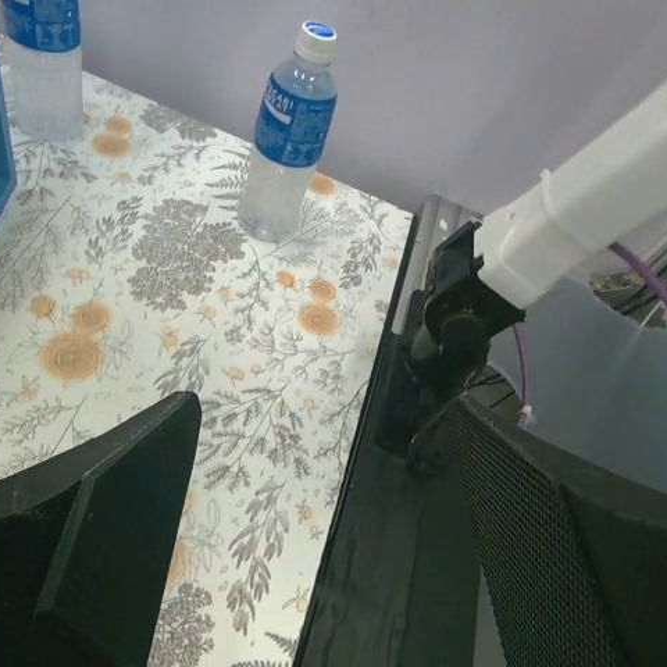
- how far is the Pocari Sweat bottle located at <302, 93> away from the gripper tips
A rough figure will do. Use a full sentence.
- The Pocari Sweat bottle located at <302, 93> is located 38 cm from the end effector's fingertips.
